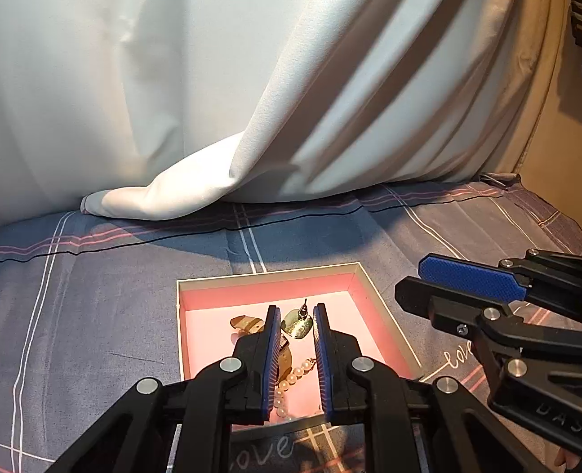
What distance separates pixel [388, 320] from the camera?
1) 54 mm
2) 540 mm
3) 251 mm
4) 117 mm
3
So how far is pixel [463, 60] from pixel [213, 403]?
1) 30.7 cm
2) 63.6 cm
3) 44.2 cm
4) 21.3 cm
3
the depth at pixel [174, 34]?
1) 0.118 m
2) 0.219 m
2
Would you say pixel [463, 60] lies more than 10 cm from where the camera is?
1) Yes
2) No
1
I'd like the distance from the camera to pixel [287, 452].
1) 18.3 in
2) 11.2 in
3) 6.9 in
3
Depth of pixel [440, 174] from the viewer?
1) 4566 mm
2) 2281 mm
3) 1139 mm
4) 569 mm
4
